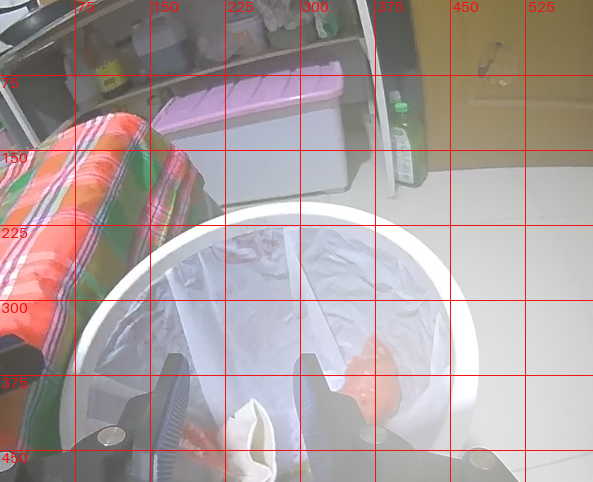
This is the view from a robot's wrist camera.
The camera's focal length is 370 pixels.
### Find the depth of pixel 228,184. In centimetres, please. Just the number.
105.1

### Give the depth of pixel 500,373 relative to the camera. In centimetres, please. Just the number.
58.4

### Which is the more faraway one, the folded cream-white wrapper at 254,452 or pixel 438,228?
pixel 438,228

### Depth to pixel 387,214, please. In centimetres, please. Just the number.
95.7

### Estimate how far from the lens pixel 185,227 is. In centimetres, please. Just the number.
42.9

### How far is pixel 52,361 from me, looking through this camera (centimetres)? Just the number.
18.3

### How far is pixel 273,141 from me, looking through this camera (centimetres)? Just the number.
94.4

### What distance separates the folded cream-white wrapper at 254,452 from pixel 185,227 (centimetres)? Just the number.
27.8

